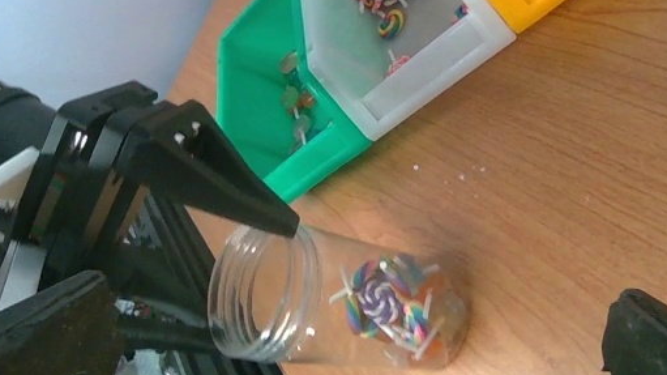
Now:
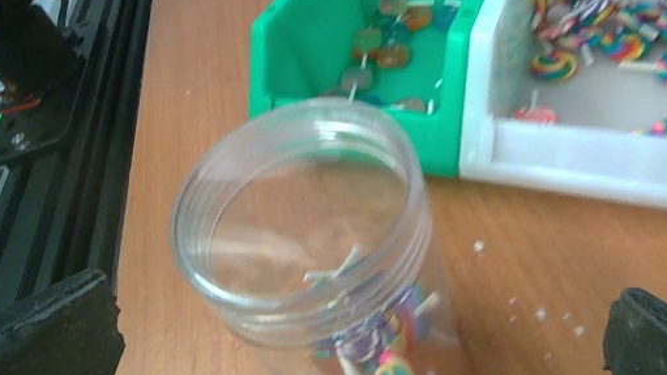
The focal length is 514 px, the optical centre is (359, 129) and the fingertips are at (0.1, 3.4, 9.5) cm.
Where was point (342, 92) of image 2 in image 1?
[298, 141]
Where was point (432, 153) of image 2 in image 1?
[350, 143]
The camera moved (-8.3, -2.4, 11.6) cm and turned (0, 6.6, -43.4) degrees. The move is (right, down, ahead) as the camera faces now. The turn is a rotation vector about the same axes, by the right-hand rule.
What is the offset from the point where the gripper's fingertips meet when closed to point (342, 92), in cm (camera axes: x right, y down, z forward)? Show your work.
In image 1: (298, 141)
Lens distortion: small
Without the rotation = (298, 141) rotated by (0, -6.6, 43.4) degrees = (251, 73)
Shift in x = 251 - 342 = -91 px
Pixels from centre = 251 - 359 = -108 px
Depth = (focal length * move right - pixels from centre * move ahead) / shift = (514 * (-8.3) - (-108) * 11.6) / (-91) = (-4266.2 - (-1252.8)) / (-91) = -3013.4 / (-91) = 33.1 cm
Right of the camera = (x - centre x) * depth / focal length = (342 - 359) * 33.1 / 514 = -1.1 cm
Down from the camera = (y - centre y) * depth / focal length = (92 - 129) * 33.1 / 514 = -2.4 cm
From the fingertips = (right, down, depth) - fingertips = (-1.1, -2.4, 33.1) - (0.1, 3.4, 9.5) = (-1.2, -5.8, 23.6) cm
Is that point where the fingertips would close? no
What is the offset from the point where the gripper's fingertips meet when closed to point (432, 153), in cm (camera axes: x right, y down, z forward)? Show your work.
In image 1: (350, 143)
Lens distortion: small
Without the rotation = (350, 143) rotated by (0, -6.6, 43.4) degrees = (289, 111)
Shift in x = 289 - 432 = -143 px
Pixels from centre = 289 - 359 = -70 px
Depth = (focal length * move right - pixels from centre * move ahead) / shift = (514 * (-8.3) - (-70) * 11.6) / (-143) = (-4266.2 - (-812)) / (-143) = -3454.2 / (-143) = 24.2 cm
Right of the camera = (x - centre x) * depth / focal length = (432 - 359) * 24.2 / 514 = 3.4 cm
Down from the camera = (y - centre y) * depth / focal length = (153 - 129) * 24.2 / 514 = 1.1 cm
From the fingertips = (right, down, depth) - fingertips = (3.4, 1.1, 24.2) - (0.1, 3.4, 9.5) = (3.3, -2.3, 14.7) cm
Is that point where the fingertips would close? no
